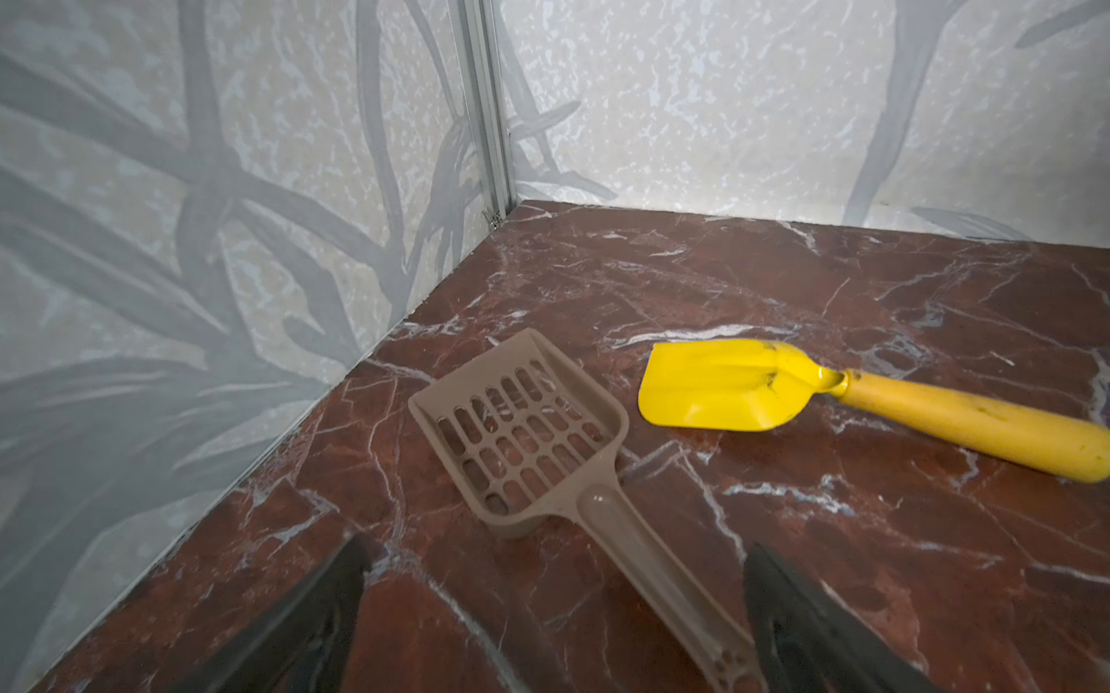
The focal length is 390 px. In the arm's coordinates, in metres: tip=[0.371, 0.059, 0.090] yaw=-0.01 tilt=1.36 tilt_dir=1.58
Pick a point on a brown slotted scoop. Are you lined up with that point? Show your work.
Brown slotted scoop: at (526, 429)
Where the gripper would land, going straight down: (568, 672)
Gap right in the picture ≈ -0.019 m
Gap up in the picture ≈ 0.105 m
Picture right, in the arm's axes = (cos(yaw), sin(yaw)) = (cos(-0.01), sin(-0.01)) = (1.000, -0.010)
Picture up, in the arm's axes = (-sin(yaw), cos(yaw)) = (0.010, 1.000)
Move = gap right × picture right + gap up × picture up = -0.019 × (1.000, -0.010) + 0.105 × (0.010, 1.000) = (-0.018, 0.105) m
New position = tip + move = (0.371, 0.059) + (-0.018, 0.105) = (0.353, 0.164) m
Length of the move = √((-0.018)² + 0.105²) = 0.107 m
Lined up (within 0.02 m)? 0.107 ≥ 0.02, so no
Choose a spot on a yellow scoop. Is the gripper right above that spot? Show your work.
Yellow scoop: at (722, 383)
Where the gripper would land, going straight down: (568, 672)
Gap right in the picture ≈ 0.090 m
Gap up in the picture ≈ 0.110 m
Picture right, in the arm's axes = (cos(yaw), sin(yaw)) = (cos(-0.01), sin(-0.01)) = (1.000, -0.010)
Picture up, in the arm's axes = (-sin(yaw), cos(yaw)) = (0.010, 1.000)
Move = gap right × picture right + gap up × picture up = 0.090 × (1.000, -0.010) + 0.110 × (0.010, 1.000) = (0.091, 0.109) m
New position = tip + move = (0.371, 0.059) + (0.091, 0.109) = (0.462, 0.168) m
Length of the move = √(0.091² + 0.109²) = 0.142 m
Lined up (within 0.02 m)? 0.142 ≥ 0.02, so no
